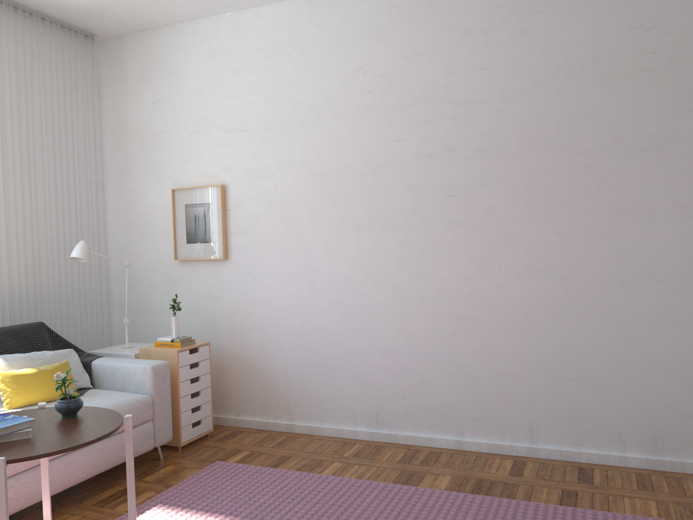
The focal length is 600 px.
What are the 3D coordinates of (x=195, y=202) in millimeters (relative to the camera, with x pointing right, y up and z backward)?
(-1078, 489, -4297)

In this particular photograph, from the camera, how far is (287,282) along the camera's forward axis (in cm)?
409

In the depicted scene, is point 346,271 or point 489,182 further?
point 346,271

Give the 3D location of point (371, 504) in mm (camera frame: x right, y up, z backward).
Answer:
(122, -1125, -2882)

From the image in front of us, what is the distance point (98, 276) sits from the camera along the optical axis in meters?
4.51

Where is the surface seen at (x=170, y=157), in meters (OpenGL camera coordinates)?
(-1.29, 0.83, -4.42)

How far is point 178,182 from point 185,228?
1.16 feet

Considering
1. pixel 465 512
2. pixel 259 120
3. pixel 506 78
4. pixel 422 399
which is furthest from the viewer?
pixel 259 120

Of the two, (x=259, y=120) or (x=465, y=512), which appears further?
(x=259, y=120)

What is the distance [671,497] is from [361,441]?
1760mm

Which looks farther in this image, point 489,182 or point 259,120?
point 259,120

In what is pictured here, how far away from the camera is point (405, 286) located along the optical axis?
12.3ft

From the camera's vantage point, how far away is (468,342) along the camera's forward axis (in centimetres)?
363

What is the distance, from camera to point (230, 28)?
4169 mm

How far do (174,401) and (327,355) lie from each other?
101cm

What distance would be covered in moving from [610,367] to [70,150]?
3836 millimetres

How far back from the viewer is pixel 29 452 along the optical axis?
5.79 feet

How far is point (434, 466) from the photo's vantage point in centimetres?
340

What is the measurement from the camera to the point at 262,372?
4.19m

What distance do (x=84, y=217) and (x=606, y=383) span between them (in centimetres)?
367

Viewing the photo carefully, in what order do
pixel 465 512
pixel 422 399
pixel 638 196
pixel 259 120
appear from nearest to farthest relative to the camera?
pixel 465 512 < pixel 638 196 < pixel 422 399 < pixel 259 120

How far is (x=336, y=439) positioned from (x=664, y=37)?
3008mm

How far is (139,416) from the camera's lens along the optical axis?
3.38 m
